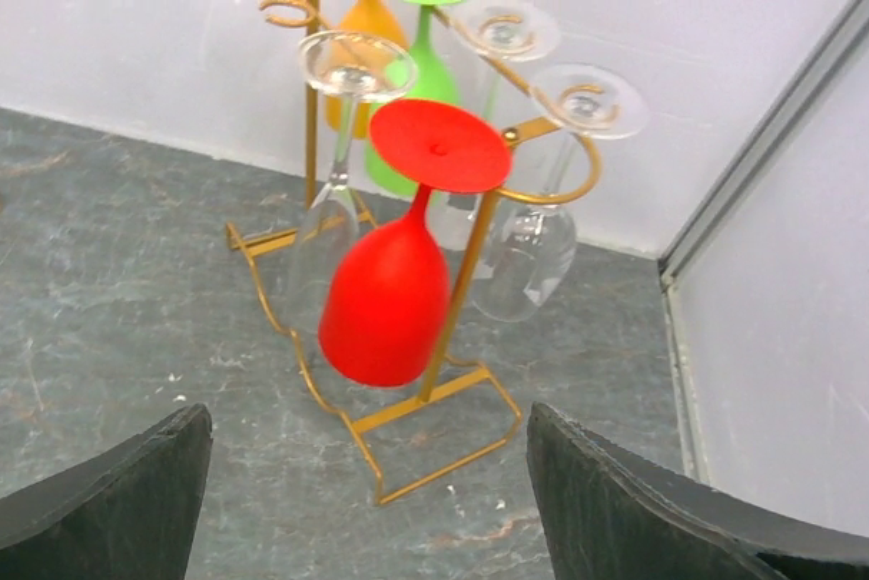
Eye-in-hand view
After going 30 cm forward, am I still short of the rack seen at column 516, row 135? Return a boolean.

false

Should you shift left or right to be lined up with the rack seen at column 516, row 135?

right

